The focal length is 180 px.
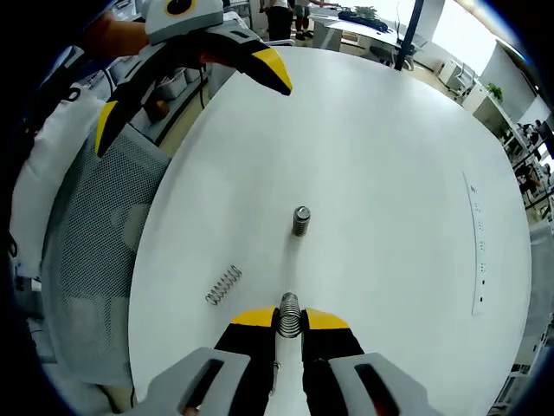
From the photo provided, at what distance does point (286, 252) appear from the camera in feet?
0.681

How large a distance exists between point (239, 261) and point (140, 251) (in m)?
0.160

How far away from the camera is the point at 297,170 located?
0.240 m

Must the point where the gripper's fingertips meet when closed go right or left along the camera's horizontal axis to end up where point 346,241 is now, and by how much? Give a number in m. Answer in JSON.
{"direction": "right", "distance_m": 0.069}

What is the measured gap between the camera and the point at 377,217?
21.9cm

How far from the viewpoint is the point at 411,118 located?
11.38 inches

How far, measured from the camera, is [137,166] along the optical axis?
0.702ft

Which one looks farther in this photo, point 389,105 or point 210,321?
point 389,105

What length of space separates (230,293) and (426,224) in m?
0.285

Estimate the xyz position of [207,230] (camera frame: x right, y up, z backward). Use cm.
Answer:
(-9.8, -1.0, -21.6)

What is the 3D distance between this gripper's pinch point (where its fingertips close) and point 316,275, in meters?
0.080

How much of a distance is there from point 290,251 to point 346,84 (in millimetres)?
389

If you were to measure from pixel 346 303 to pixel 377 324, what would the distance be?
0.053 meters

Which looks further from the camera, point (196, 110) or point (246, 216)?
point (196, 110)

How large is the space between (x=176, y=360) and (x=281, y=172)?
298mm

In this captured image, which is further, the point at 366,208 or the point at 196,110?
the point at 196,110

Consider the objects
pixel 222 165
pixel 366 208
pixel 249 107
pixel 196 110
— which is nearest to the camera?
pixel 366 208

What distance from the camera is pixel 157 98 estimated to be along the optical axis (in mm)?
1058

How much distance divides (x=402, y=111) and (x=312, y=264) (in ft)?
1.278

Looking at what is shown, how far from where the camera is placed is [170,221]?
0.721 ft

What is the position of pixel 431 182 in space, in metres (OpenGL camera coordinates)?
(0.252, 0.069, -0.238)

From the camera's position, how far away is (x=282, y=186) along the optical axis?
9.16 inches

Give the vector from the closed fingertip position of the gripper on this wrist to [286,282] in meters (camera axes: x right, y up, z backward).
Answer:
(-0.003, -0.006, -0.072)

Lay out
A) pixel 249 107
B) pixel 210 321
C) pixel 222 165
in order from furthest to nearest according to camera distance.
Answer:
pixel 249 107 > pixel 222 165 > pixel 210 321

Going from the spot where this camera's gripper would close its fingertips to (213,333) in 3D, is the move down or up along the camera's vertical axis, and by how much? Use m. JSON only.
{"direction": "down", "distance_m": 0.070}

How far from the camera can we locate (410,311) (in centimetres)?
18.1

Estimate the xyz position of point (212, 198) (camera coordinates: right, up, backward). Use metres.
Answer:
(-0.097, 0.031, -0.229)
